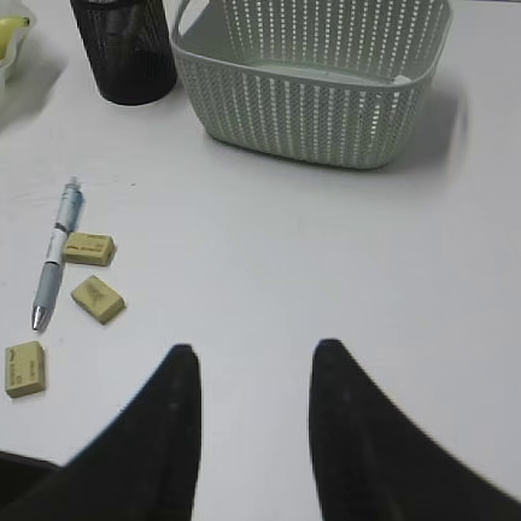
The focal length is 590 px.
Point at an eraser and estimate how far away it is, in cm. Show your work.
Position in the image: (100, 298)
Opposite edges: (79, 283), (117, 315)
Span in pixels = sqrt((117 - 79)^2 + (315 - 283)^2) = 50 px
Real span: about 3.5 cm
Depth = focal length * real span / span in pixels = 590 * 3.5 / 50 = 41.3 cm
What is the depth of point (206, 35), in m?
0.507
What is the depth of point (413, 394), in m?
0.356
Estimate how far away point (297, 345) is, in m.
0.381
